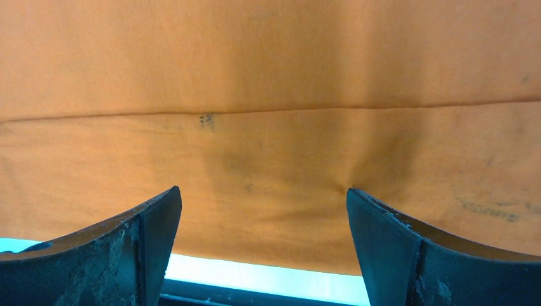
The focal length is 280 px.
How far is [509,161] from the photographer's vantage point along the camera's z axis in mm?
127

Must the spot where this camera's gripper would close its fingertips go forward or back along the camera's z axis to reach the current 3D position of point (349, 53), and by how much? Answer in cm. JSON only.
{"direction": "back", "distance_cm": 1.9}

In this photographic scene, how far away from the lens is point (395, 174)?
0.469ft

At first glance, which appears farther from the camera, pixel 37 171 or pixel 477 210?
pixel 37 171

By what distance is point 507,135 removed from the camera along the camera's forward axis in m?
0.123

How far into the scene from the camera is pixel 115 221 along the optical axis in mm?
95

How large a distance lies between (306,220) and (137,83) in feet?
0.439

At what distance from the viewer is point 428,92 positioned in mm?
126

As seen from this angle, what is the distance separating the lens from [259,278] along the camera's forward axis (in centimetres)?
19.8

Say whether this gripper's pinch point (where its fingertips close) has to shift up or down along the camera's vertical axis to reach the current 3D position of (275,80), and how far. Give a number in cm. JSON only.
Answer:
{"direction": "up", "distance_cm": 6.0}

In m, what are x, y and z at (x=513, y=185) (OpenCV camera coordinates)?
(0.116, 0.015, 0.130)

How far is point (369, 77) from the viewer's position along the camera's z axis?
0.131 metres

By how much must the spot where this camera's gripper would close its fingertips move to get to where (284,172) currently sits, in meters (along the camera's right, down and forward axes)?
(0.012, -0.010, 0.012)

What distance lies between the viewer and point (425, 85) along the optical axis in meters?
0.126

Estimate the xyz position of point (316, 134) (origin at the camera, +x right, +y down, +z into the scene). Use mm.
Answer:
(25, -11, 147)

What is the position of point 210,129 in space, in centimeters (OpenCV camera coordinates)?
(-3.6, -1.5, 16.6)

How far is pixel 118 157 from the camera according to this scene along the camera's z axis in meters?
0.195

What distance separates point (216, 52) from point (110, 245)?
0.354ft

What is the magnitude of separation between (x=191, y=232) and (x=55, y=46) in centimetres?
15.3

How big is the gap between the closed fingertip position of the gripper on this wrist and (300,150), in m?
0.031

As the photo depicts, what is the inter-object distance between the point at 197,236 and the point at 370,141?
137mm

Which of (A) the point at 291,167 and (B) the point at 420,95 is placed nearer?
(B) the point at 420,95

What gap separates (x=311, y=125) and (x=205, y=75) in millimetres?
66

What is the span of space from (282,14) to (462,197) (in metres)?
0.128

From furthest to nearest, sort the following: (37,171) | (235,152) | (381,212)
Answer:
(37,171)
(235,152)
(381,212)

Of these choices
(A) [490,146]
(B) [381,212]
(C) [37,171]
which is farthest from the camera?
(C) [37,171]

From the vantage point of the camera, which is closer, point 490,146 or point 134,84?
point 490,146
